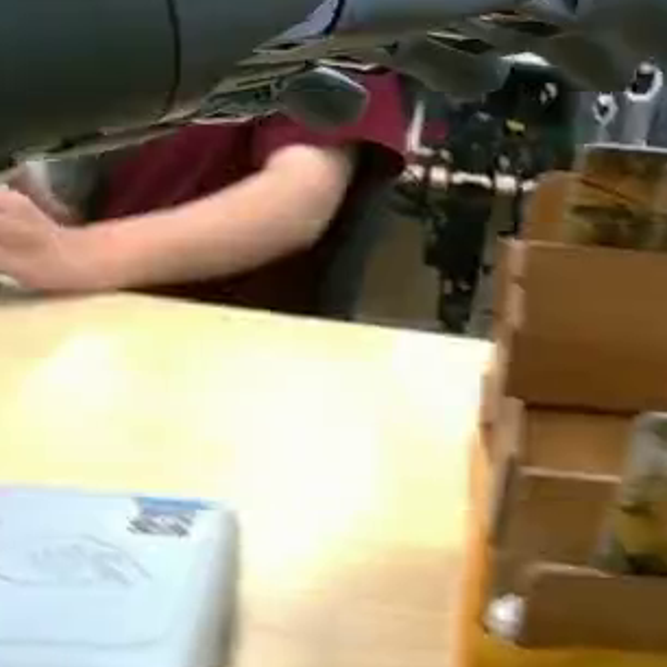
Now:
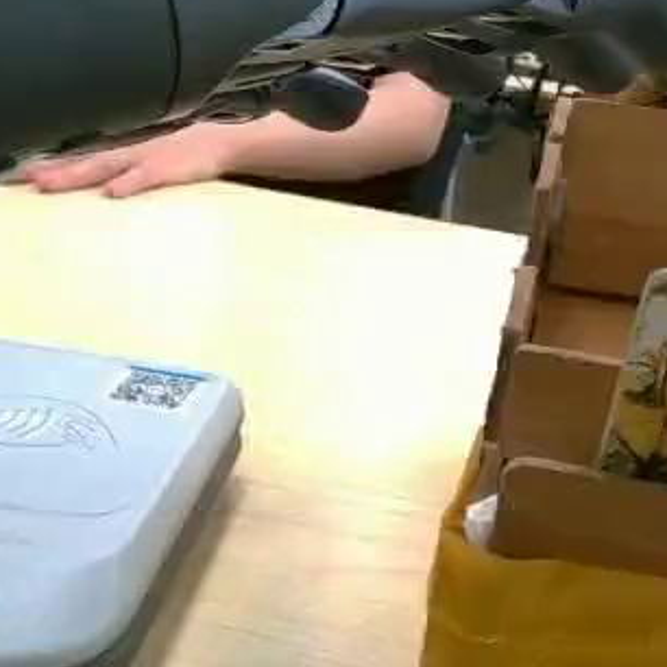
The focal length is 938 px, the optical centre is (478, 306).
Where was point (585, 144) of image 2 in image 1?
[540, 284]
